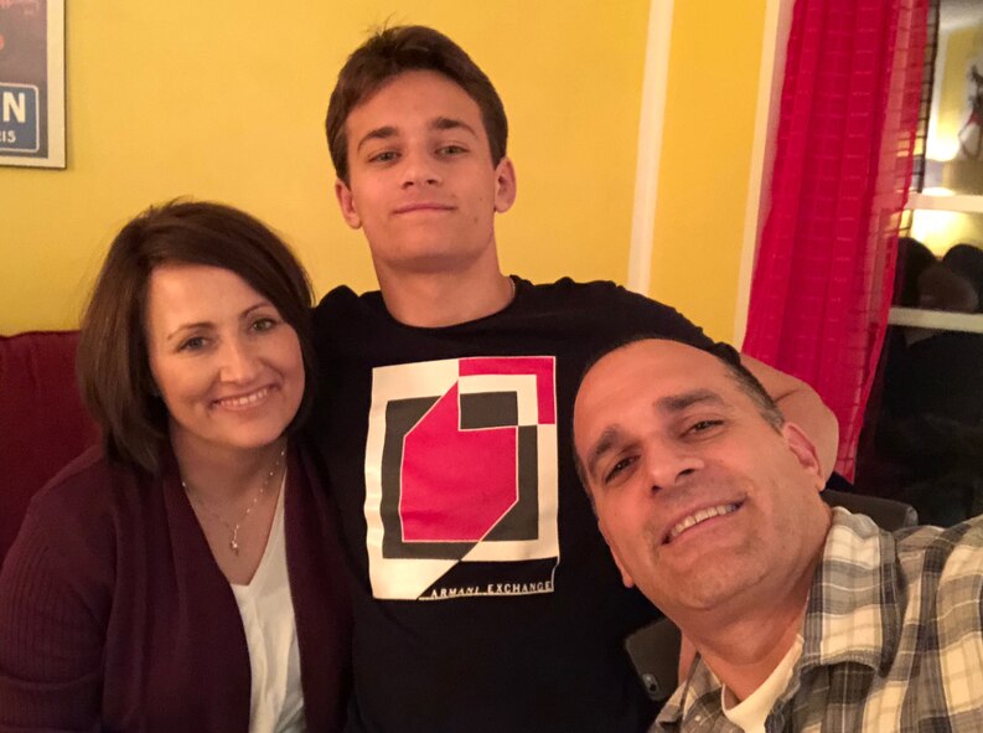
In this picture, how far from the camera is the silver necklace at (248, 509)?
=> 43.0in
